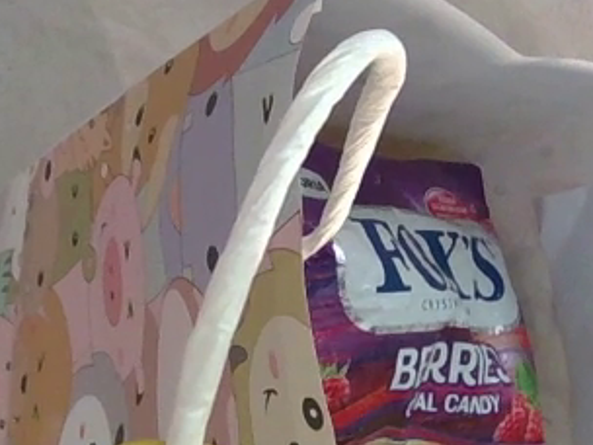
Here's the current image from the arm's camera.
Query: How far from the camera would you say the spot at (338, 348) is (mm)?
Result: Estimated at 174 millimetres.
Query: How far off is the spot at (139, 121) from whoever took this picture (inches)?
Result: The camera is 8.4 inches from the spot at (139, 121).
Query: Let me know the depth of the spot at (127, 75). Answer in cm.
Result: 43.2 centimetres, roughly.
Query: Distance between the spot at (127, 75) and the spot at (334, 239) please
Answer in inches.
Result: About 11.5 inches.
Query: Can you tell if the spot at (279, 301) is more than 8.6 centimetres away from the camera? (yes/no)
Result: Yes
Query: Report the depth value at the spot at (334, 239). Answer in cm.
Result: 17.4 centimetres, roughly.
